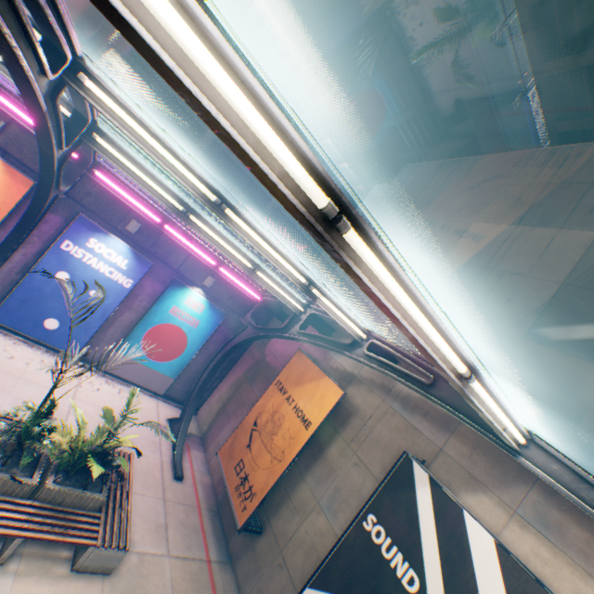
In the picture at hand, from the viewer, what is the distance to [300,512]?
7.61 meters

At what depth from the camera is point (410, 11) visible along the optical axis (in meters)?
9.05

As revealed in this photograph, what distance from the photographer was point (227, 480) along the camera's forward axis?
872 cm

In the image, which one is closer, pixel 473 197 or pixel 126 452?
pixel 126 452

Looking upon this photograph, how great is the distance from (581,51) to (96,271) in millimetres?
14961

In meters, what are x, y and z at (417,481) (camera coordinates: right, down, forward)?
(2.23, 3.42, 5.52)

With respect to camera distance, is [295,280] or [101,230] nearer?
[295,280]

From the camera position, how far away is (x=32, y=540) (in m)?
5.50

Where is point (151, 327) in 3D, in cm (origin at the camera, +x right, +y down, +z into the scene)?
(-564, 117, 1153)

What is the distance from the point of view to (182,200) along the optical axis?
7.28 m

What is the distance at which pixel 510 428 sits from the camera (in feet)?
12.6

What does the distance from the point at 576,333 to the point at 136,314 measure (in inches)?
506

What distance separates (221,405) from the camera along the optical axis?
12672 mm

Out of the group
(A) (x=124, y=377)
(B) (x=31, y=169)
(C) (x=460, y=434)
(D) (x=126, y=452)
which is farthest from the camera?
(A) (x=124, y=377)

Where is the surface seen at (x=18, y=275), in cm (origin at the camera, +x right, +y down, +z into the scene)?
(-885, -69, 942)

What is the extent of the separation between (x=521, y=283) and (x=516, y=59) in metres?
8.72

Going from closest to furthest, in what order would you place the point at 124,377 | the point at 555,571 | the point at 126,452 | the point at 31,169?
the point at 555,571 → the point at 126,452 → the point at 31,169 → the point at 124,377

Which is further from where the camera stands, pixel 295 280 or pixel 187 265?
pixel 187 265

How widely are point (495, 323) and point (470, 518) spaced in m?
4.20

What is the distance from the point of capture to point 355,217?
1856mm

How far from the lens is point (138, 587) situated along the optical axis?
6.02m

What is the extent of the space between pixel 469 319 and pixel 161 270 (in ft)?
33.8

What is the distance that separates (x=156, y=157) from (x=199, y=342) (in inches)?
367
